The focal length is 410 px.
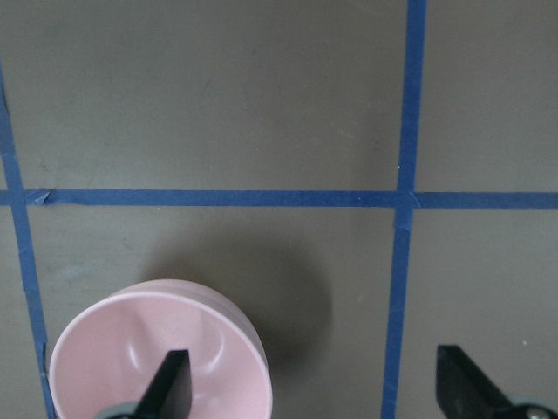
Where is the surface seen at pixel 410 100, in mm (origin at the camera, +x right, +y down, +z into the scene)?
(71, -60, 221)

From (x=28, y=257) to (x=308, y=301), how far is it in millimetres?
181

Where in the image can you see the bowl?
[158, 358]

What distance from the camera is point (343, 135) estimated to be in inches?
8.98

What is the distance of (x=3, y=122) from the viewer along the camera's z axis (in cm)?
23.6

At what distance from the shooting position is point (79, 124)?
9.21 inches

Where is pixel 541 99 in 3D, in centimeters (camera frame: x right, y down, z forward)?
(14.1, -6.0, 21.8)

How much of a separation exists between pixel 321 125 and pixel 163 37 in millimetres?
98

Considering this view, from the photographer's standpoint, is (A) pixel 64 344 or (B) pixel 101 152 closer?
(A) pixel 64 344

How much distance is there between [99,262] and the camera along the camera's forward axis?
257mm

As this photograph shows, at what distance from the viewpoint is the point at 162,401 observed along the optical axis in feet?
0.37

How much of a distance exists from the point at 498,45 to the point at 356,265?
143 mm

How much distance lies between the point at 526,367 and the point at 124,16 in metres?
0.32

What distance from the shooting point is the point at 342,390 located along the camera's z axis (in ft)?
0.89

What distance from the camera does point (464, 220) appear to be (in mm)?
237

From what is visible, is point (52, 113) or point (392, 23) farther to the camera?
point (52, 113)

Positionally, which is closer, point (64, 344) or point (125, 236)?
point (64, 344)

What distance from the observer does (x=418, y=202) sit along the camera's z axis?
9.29 inches
